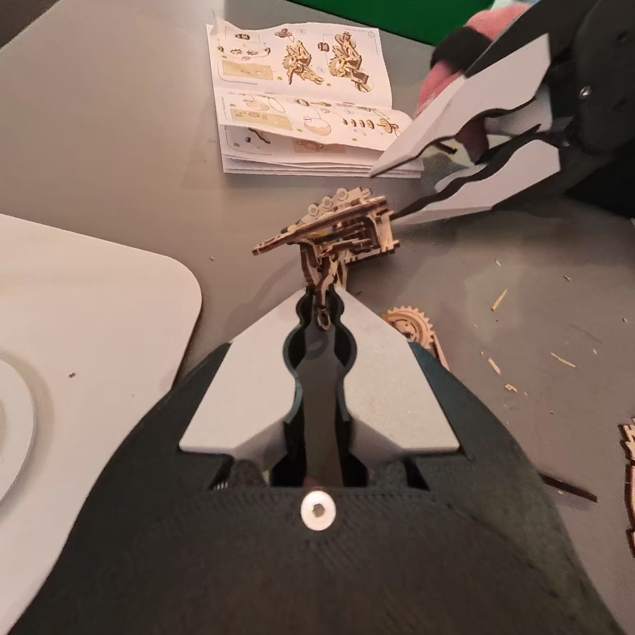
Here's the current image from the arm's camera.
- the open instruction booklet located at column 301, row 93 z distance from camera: 24.2 cm.
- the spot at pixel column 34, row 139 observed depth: 17.7 cm.
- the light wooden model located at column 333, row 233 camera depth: 13.2 cm.
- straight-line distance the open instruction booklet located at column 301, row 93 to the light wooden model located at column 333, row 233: 19.1 cm.
